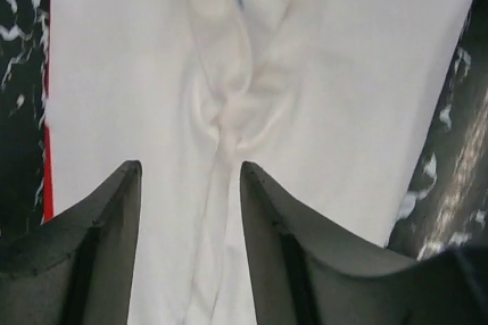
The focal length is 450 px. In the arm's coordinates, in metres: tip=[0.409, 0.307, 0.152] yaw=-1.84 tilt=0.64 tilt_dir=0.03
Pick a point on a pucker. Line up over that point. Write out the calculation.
Pucker: at (230, 109)
Going straight down, the gripper lands at: (236, 92)
Gap right in the picture ≈ -0.004 m
Gap up in the picture ≈ -0.011 m
Picture right, in the arm's axes = (cos(yaw), sin(yaw)) = (cos(-1.84), sin(-1.84)) = (-0.266, -0.964)
Picture up, in the arm's axes = (-sin(yaw), cos(yaw)) = (0.964, -0.266)
Move = gap right × picture right + gap up × picture up = -0.004 × (-0.266, -0.964) + (-0.011) × (0.964, -0.266) = (-0.010, 0.007) m
Target = tip + move = (0.409, 0.307) + (-0.010, 0.007) = (0.399, 0.314) m
Distance to move = √((-0.010)² + 0.007²) = 0.012 m
Already lined up (within 0.02 m)? 0.012 < 0.02, so yes
